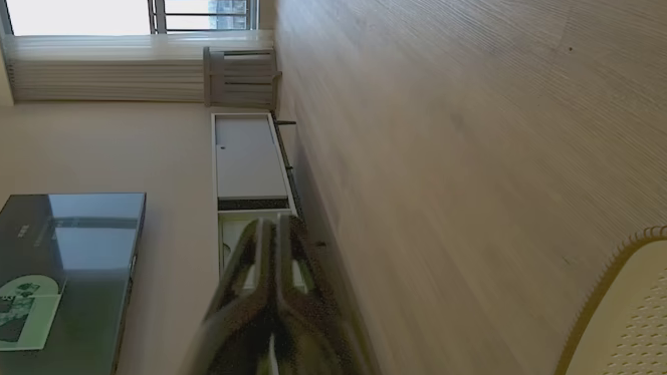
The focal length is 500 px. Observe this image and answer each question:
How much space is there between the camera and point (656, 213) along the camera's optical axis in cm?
59.9

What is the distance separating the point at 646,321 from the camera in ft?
1.53

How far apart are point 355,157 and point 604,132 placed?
1.19 meters

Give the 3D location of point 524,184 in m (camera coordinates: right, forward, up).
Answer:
(0.303, 0.840, 0.005)

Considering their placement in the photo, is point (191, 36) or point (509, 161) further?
point (191, 36)

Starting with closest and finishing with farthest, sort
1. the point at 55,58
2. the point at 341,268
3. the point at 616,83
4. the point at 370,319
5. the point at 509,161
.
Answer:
the point at 616,83 → the point at 509,161 → the point at 370,319 → the point at 341,268 → the point at 55,58

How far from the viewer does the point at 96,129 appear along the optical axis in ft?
10.62

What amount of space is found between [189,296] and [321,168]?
32.59 inches

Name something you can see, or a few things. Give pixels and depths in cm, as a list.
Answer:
- wall television (31,292): 194.0 cm
- low cabinet (247,157): 237.7 cm

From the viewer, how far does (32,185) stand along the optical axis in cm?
269.4

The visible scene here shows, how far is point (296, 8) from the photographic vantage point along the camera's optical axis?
9.048 feet

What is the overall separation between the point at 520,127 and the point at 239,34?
327.7cm

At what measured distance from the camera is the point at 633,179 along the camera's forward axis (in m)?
0.63

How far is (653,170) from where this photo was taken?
59.9cm

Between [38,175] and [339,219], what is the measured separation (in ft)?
6.29

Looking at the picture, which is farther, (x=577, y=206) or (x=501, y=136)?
(x=501, y=136)

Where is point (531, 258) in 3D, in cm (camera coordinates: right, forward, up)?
(31.0, 83.8, -11.0)

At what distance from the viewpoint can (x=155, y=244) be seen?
2.37 meters
